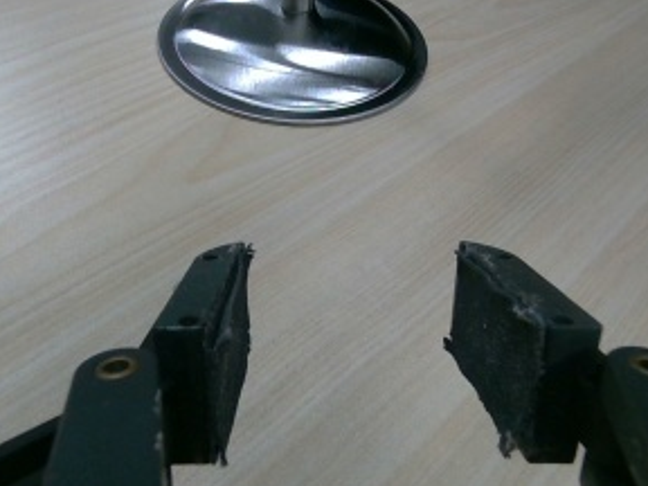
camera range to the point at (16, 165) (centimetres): 20
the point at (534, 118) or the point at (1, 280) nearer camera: point at (1, 280)
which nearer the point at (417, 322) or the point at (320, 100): point at (417, 322)
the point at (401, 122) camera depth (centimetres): 25
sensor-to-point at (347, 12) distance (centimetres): 28
